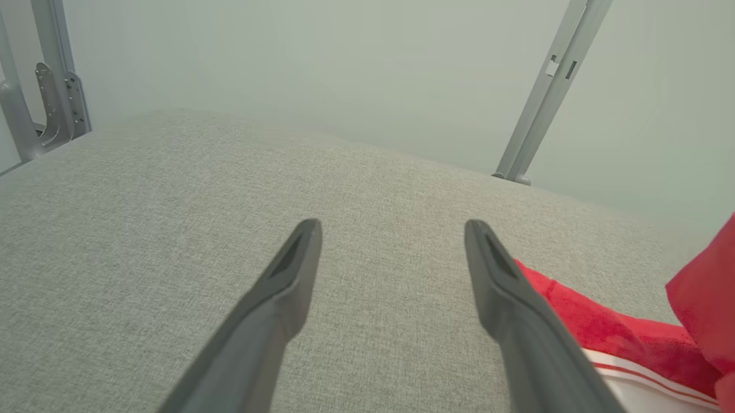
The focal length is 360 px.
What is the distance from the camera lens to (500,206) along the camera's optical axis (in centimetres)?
39.3

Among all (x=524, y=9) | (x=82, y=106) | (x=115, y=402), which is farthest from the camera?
(x=82, y=106)

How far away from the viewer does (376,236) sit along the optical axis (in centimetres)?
30.6

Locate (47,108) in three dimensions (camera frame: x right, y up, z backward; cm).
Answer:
(-72.7, 22.4, -81.2)

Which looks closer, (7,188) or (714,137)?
(7,188)

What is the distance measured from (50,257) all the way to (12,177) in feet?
0.428

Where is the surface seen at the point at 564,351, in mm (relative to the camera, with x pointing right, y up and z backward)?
(36, -27, -63)

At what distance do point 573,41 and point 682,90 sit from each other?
25.7 centimetres

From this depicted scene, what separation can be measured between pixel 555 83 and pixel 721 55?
1.032 feet

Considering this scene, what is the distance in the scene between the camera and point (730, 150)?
725mm

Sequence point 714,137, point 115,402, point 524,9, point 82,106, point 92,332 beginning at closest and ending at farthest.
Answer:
point 115,402
point 92,332
point 524,9
point 714,137
point 82,106

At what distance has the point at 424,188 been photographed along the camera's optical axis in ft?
1.287

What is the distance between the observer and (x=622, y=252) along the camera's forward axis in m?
0.363

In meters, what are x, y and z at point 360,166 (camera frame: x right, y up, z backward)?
(-0.007, 0.046, -0.411)

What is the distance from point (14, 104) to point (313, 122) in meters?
0.573

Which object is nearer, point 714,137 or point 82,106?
point 714,137

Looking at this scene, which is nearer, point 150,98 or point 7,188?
point 7,188

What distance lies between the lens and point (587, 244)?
1.180 feet

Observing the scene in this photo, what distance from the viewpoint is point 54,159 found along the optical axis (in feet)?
1.105

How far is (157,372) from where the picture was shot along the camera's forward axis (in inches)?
7.42

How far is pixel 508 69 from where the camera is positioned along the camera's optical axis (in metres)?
0.696

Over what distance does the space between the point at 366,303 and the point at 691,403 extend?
0.215 meters

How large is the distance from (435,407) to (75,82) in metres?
0.990
